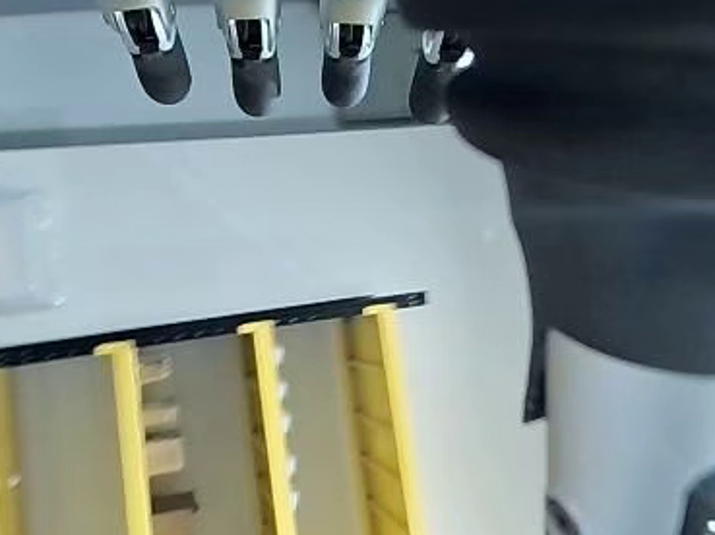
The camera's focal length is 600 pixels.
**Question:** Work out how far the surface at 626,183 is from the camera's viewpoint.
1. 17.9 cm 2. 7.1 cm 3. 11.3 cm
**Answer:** 2

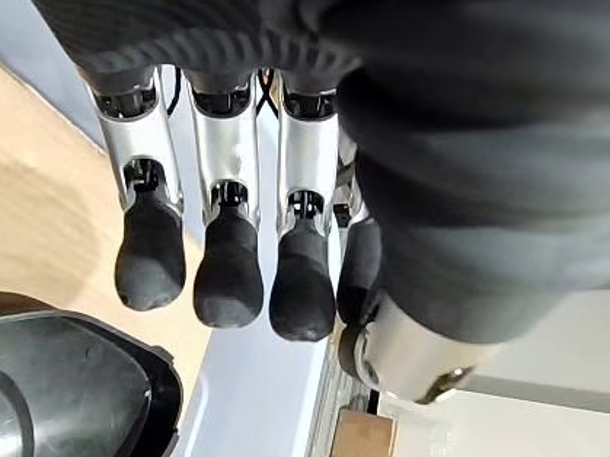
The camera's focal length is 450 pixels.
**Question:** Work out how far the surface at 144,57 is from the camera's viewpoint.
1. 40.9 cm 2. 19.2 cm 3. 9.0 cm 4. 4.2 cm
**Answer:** 3

